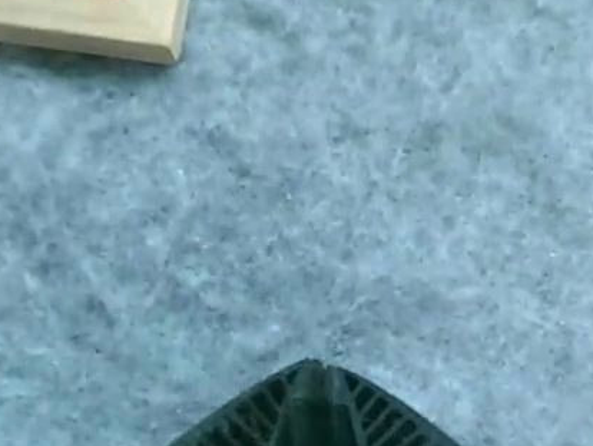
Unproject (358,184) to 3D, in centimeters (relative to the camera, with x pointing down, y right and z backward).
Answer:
(-0.8, 1.3, -13.7)

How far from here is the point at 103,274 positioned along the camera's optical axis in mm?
135

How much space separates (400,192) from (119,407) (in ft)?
0.235

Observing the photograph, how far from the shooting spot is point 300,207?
13.7 cm

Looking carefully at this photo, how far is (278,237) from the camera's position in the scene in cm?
13.6

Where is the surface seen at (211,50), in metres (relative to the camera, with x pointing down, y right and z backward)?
(-0.037, -0.018, -0.144)

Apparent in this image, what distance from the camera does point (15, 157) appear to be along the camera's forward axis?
0.459 feet

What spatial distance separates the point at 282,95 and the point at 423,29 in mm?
35

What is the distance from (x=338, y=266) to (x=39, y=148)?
0.216 feet

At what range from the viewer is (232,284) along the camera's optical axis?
13.4 centimetres

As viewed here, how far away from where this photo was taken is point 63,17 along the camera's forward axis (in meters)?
0.136

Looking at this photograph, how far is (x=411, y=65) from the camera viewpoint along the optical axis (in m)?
0.142

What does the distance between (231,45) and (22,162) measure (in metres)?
0.049

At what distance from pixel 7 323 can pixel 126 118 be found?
4.7cm

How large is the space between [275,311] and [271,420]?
0.030m

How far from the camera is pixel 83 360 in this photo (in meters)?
0.132

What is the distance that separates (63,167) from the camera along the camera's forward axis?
0.139 m

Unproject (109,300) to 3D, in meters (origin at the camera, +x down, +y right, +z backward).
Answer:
(0.016, -0.037, -0.134)
